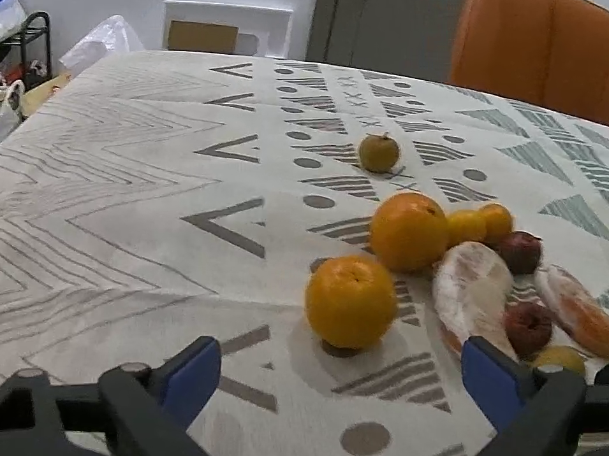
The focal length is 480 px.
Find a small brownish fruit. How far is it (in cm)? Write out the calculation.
Location: (379, 152)
Opposite edges: (358, 153), (399, 153)
Span in the image = 399 - 358 = 41 px
Physical span ~ 2.8 cm
Distance from the camera = focal length * physical span / span in the image = 480 * 2.8 / 41 = 32.8 cm
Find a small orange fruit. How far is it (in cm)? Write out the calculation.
Location: (350, 293)
Opposite edges: (351, 255), (351, 349)
Span in the image = 349 - 255 = 94 px
Physical span ~ 3.8 cm
Distance from the camera = focal length * physical span / span in the image = 480 * 3.8 / 94 = 19.4 cm
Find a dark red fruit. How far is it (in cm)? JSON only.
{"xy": [527, 322], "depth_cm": 20.5}
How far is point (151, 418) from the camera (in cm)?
7.4
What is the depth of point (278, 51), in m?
1.58
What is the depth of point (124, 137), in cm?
29.5
